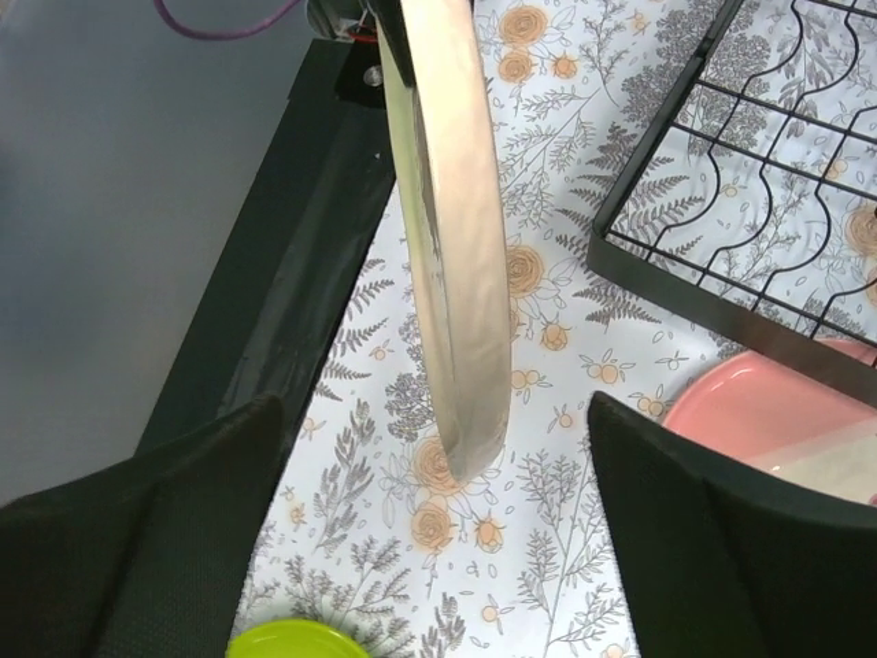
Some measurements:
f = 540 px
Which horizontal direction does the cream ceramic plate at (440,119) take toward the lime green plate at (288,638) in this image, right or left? left
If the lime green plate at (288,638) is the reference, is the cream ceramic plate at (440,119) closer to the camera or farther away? closer
